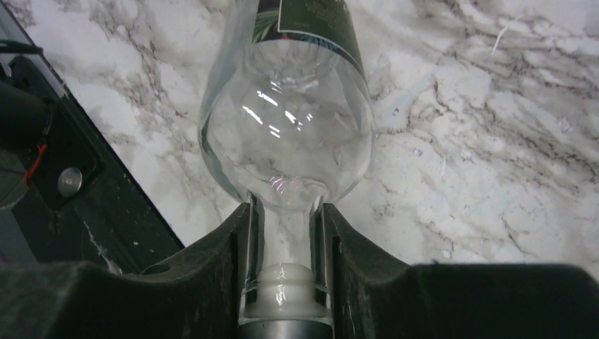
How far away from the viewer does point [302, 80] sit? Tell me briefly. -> From the lens, point [302, 80] is about 13.5 centimetres away.
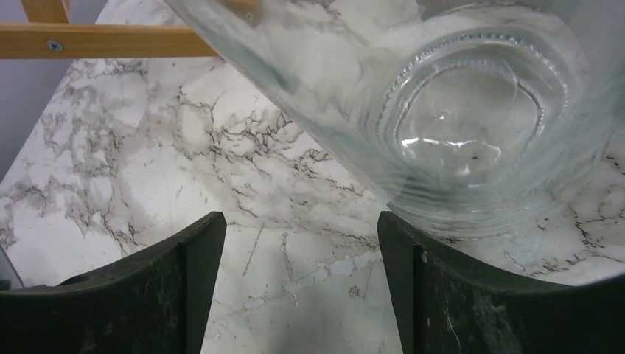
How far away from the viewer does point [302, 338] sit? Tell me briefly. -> From the lens, point [302, 338] is about 15.5 centimetres away.
